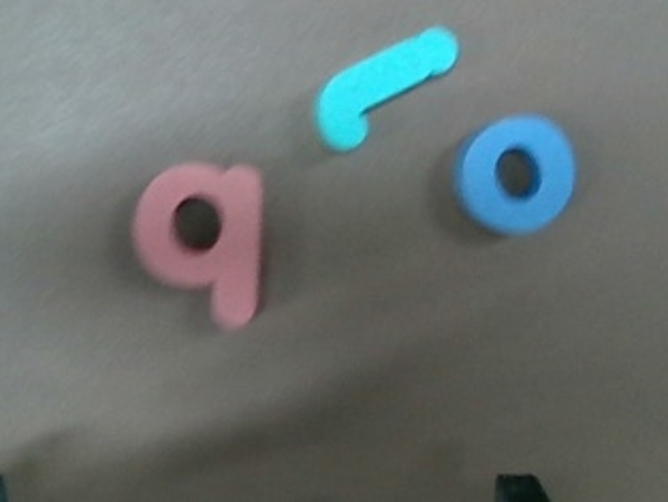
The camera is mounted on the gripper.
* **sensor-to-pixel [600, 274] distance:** 0.19 m
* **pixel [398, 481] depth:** 0.19 m
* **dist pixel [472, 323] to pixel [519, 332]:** 0.01 m
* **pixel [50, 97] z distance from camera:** 0.17 m
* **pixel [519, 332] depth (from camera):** 0.19 m
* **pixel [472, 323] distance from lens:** 0.19 m
